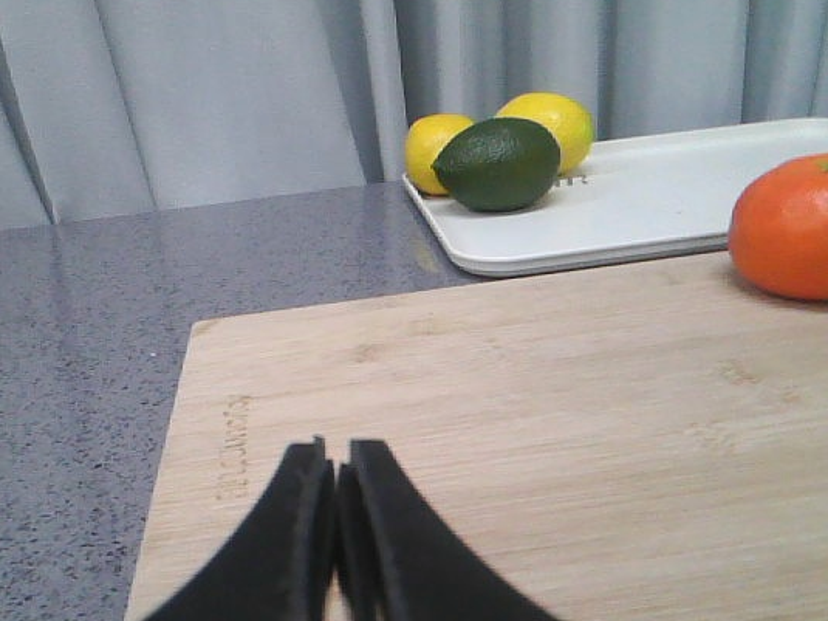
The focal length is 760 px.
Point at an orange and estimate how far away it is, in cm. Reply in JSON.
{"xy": [779, 225], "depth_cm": 31.4}
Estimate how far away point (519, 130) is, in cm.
50.7
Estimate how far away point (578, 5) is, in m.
0.635
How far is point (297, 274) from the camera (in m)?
0.474
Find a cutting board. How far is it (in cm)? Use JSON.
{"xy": [615, 426], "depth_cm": 25.3}
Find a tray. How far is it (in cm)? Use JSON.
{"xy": [649, 197], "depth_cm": 52.9}
